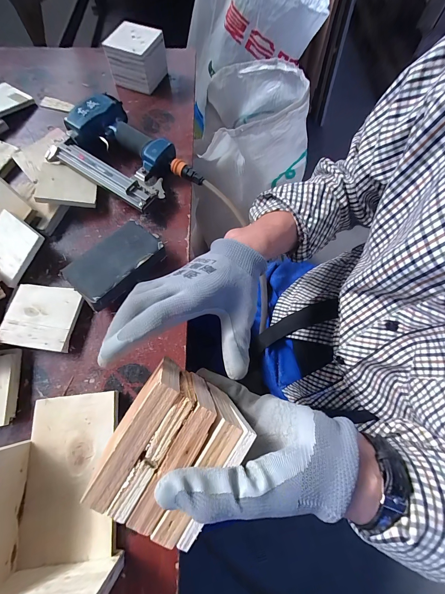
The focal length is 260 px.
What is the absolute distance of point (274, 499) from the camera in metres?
0.171

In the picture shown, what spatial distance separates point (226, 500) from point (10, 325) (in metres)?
0.367

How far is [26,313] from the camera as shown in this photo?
0.371 m

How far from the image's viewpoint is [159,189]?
0.454 meters

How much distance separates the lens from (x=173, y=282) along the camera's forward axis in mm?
246

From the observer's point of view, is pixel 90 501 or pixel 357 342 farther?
pixel 357 342

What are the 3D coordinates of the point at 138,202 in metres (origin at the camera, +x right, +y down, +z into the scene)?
(-0.139, -0.156, 0.434)

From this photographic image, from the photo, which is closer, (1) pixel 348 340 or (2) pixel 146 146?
(1) pixel 348 340

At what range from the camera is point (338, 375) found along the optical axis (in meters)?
0.360

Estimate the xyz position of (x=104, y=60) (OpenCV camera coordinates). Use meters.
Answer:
(-0.268, -0.538, 0.595)

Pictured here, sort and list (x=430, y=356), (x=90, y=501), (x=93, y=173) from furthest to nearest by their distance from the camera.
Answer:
(x=93, y=173) > (x=430, y=356) > (x=90, y=501)

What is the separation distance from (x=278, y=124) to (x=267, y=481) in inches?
19.82

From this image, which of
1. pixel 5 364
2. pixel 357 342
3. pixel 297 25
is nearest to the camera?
pixel 357 342

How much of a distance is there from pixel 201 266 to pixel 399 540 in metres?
0.252

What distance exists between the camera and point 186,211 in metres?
0.473

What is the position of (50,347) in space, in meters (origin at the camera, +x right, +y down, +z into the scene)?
(-0.237, 0.069, 0.362)

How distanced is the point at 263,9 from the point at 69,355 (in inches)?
40.43

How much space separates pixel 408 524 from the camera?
0.596ft

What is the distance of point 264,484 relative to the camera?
0.563ft

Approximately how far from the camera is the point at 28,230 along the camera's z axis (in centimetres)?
39.6

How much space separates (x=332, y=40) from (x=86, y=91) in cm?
108.1

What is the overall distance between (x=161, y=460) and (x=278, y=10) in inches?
42.56

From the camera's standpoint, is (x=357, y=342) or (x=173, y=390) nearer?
(x=173, y=390)
